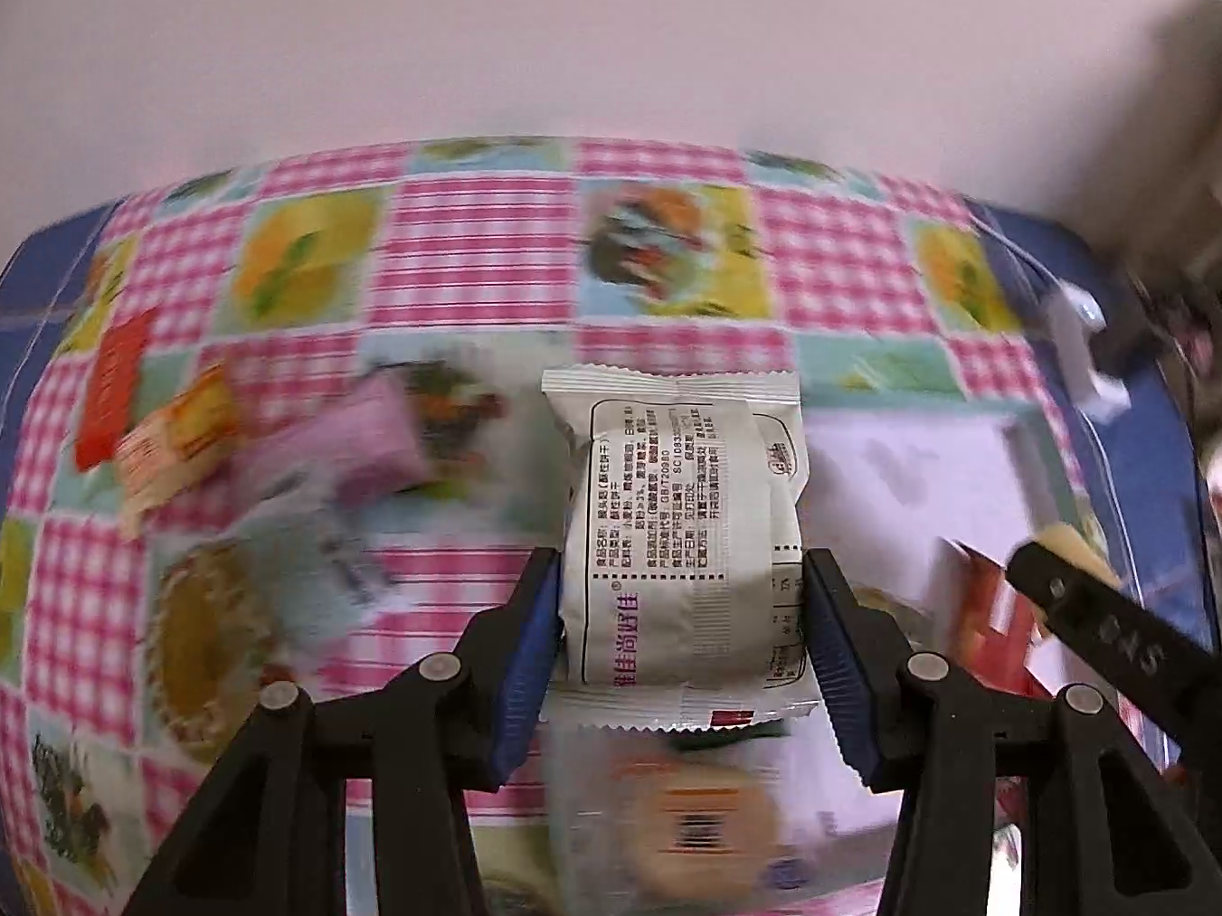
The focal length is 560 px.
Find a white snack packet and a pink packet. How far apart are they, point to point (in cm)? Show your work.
White snack packet: at (681, 542), depth: about 10.8 cm
Pink packet: at (360, 440), depth: about 21.2 cm
Difference across the image: about 13.8 cm
Depth difference = 21.2 - 10.8 = 10.4 cm
Total distance = sqrt(difference across the image^2 + depth difference^2) = sqrt(13.8^2 + 10.4^2) = 17.3 cm
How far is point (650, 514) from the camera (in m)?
0.109
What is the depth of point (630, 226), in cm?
33.4
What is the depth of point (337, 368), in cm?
26.0
